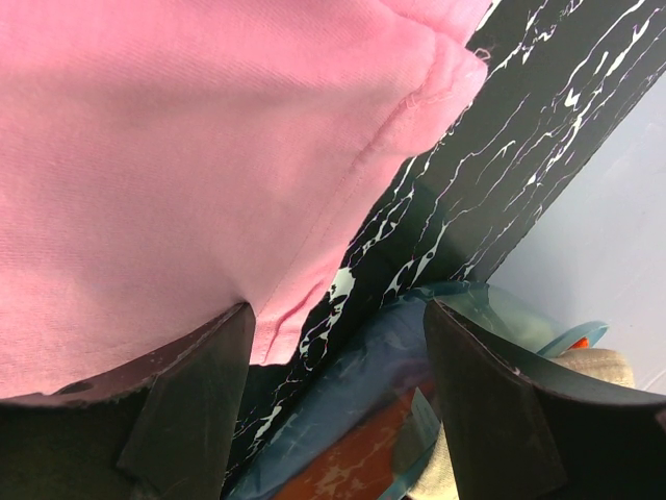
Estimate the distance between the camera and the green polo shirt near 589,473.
I'd need a view that shows the green polo shirt, and this one doesn't.

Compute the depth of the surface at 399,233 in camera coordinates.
~187 mm

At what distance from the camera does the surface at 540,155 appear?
~229 mm

